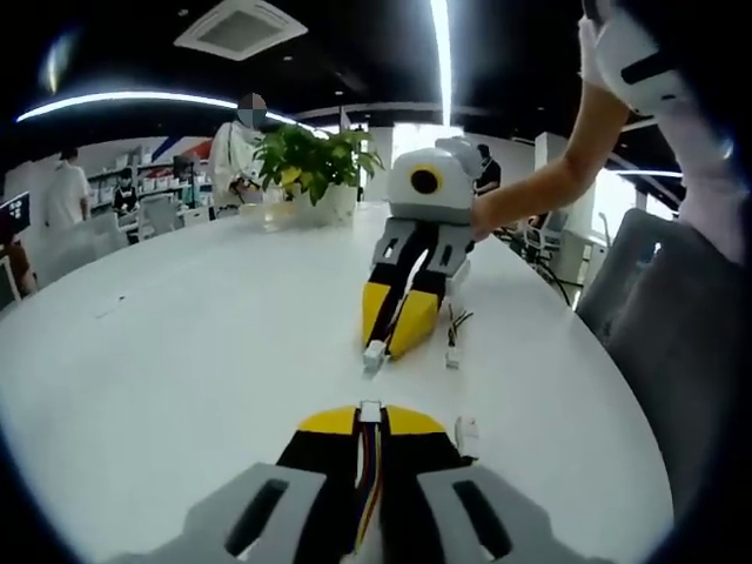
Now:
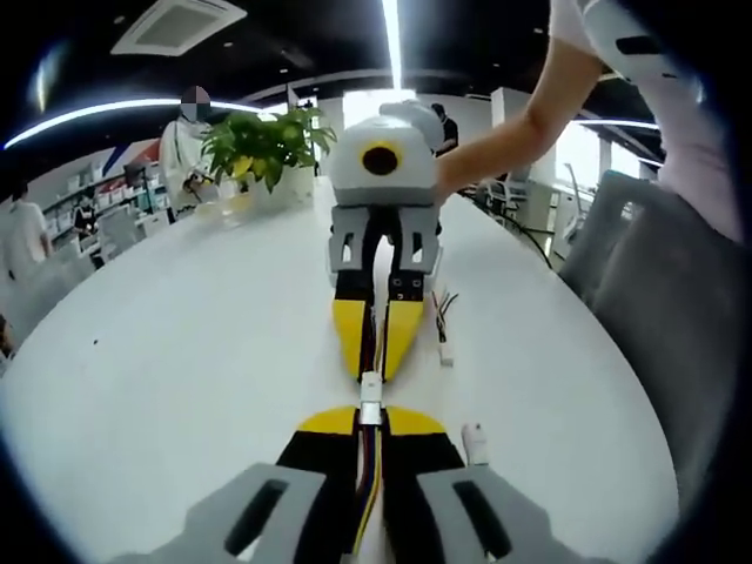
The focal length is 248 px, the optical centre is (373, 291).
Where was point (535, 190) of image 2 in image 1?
[569, 241]
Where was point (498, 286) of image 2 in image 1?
[515, 312]
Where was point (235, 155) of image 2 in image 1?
[284, 165]
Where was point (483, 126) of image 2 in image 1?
[525, 170]
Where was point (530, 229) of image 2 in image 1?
[561, 280]
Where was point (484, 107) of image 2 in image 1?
[528, 151]
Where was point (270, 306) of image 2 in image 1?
[298, 297]
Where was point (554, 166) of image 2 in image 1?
[590, 217]
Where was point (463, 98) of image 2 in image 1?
[508, 141]
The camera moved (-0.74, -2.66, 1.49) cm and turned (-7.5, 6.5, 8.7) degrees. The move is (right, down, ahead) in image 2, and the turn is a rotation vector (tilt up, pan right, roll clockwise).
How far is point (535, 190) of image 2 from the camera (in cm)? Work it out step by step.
Match in image 1: (569, 241)
Lens distortion: too large to triangulate
Depth ≈ 270.4 cm
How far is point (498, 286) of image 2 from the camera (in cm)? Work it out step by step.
Match in image 1: (515, 312)
Lens distortion: too large to triangulate
Depth ≈ 24.6 cm
